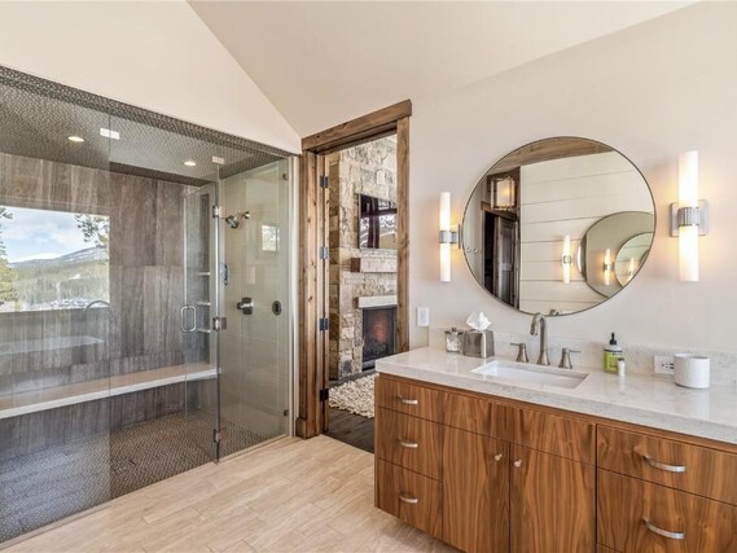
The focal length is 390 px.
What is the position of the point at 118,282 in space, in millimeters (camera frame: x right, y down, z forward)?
(-2278, 59, 3448)

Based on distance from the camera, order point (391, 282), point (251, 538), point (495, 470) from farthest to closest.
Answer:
1. point (391, 282)
2. point (251, 538)
3. point (495, 470)

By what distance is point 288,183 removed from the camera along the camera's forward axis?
332 cm

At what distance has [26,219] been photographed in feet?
8.23

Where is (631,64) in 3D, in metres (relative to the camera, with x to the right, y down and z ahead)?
(1.22, -0.99, 1.87)

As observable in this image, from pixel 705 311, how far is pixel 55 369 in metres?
3.92

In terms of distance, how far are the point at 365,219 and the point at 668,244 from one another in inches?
142

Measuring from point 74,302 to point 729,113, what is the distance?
3815 millimetres

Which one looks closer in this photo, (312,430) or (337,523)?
(337,523)

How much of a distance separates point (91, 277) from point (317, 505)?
86.7 inches

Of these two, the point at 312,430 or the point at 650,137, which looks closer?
the point at 650,137

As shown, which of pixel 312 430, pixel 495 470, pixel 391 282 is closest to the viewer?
pixel 495 470

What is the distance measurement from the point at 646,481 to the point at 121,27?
10.9ft

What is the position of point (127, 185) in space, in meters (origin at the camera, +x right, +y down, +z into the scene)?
(-2.28, -0.85, 3.58)

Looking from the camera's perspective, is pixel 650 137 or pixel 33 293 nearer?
pixel 650 137

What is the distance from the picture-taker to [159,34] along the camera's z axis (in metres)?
2.40

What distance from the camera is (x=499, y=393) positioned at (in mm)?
1697

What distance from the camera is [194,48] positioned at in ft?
8.50

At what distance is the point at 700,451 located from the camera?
50.2 inches

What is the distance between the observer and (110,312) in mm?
3169

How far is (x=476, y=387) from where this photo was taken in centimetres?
176

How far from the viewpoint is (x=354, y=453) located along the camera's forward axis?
3.01 meters

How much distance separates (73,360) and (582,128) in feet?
11.9
